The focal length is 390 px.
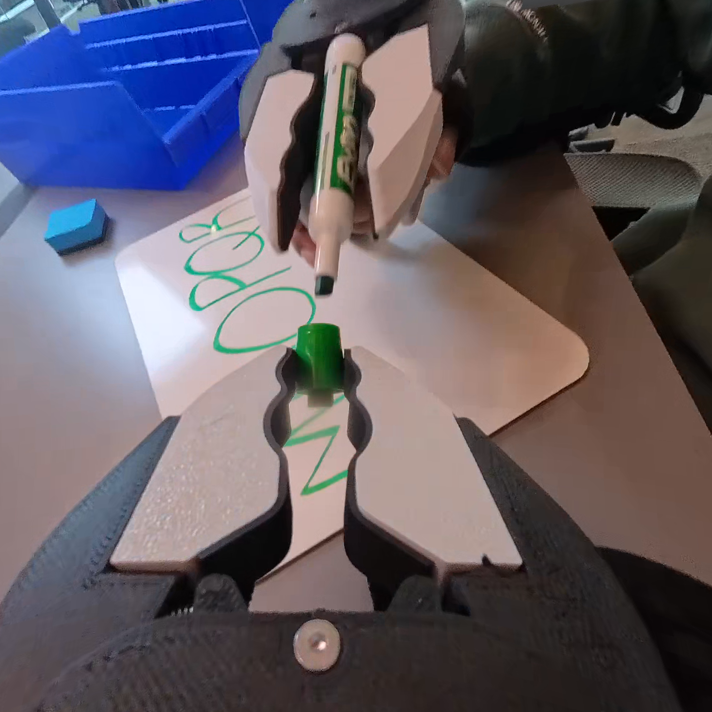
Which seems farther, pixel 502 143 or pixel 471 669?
pixel 502 143

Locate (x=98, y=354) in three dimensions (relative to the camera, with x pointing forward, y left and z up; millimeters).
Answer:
(276, 196, 0)

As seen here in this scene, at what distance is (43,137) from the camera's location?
15.49 inches

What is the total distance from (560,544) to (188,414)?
8.0 centimetres

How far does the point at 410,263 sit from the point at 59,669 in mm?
274

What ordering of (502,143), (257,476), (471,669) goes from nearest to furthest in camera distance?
(471,669) → (257,476) → (502,143)

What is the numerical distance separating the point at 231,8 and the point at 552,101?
0.36m

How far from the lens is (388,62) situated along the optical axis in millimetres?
163

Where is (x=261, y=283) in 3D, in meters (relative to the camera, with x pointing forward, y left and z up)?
(0.296, 0.075, 0.054)

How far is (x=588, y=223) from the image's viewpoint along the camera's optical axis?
289mm

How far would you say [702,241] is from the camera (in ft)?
0.80

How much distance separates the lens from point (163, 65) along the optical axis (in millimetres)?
500

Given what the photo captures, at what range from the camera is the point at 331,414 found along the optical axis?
22.1 centimetres

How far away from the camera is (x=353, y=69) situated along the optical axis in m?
0.17

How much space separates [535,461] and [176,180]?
0.41m

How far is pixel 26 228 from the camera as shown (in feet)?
1.33

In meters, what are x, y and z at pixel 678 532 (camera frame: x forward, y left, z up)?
(0.170, -0.130, -0.073)

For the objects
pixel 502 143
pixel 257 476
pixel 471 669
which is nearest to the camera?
pixel 471 669

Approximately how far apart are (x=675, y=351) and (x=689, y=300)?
0.088ft

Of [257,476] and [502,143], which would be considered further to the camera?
[502,143]

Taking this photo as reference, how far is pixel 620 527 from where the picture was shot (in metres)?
0.17

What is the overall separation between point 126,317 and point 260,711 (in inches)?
12.46
